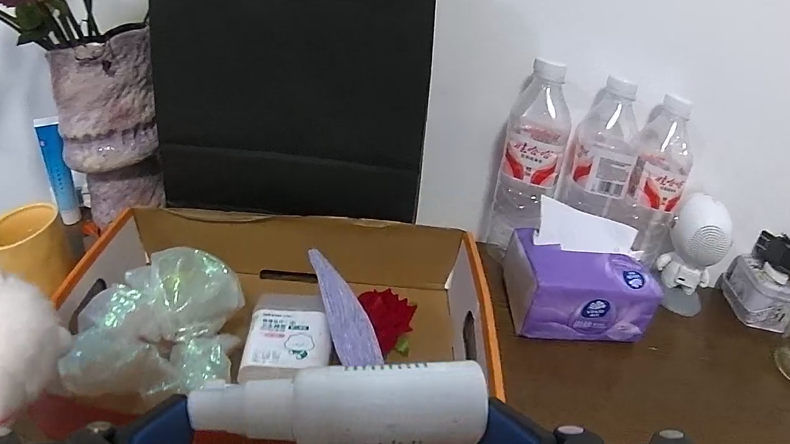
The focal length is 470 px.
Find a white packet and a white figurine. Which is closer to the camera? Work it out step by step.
White packet: pixel (286, 341), depth ≈ 33.1 cm
White figurine: pixel (701, 241), depth ≈ 38.1 cm
Depths: 33.1 < 38.1
Closer to the camera: white packet
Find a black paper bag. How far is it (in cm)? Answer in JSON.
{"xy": [295, 72], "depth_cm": 34.7}
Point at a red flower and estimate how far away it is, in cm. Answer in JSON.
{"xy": [389, 310], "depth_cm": 37.4}
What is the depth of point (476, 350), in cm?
32.3
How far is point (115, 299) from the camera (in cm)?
28.2
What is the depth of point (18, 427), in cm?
30.3
